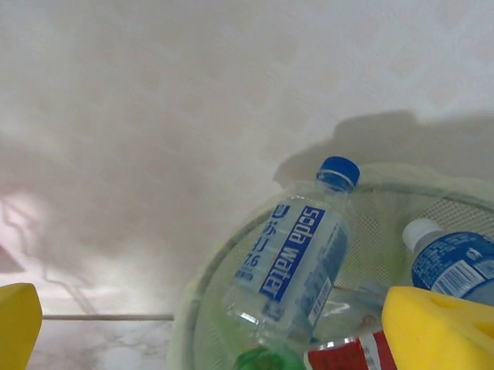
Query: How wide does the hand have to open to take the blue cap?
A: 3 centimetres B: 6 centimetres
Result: A
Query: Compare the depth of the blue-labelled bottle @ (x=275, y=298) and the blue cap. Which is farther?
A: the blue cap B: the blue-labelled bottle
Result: A
